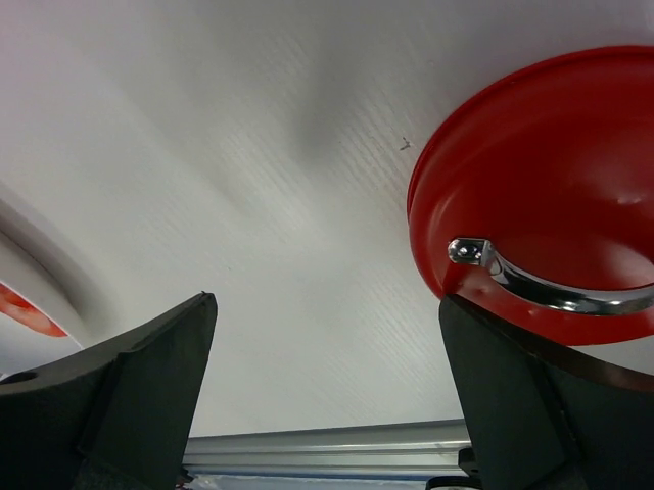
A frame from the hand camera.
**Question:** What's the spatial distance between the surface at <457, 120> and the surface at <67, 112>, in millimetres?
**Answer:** 156 millimetres

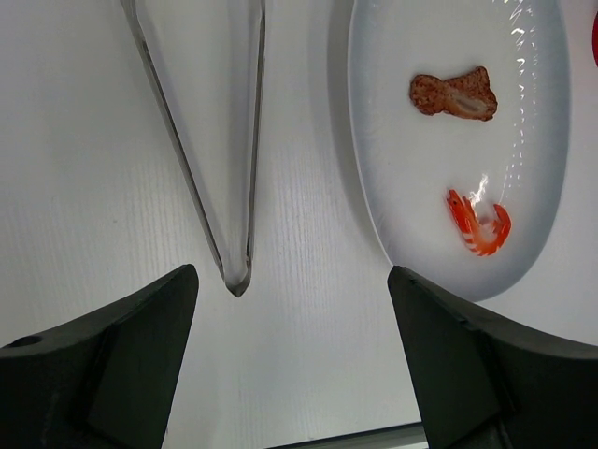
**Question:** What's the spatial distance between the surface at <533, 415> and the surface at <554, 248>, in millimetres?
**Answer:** 381 millimetres

